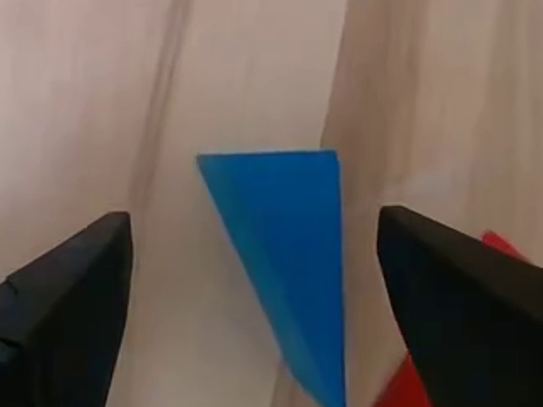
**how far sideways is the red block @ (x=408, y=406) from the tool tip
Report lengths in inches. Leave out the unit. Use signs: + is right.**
2

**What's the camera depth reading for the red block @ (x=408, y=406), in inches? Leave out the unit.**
6

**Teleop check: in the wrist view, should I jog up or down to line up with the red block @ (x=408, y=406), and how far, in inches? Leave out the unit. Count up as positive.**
-2

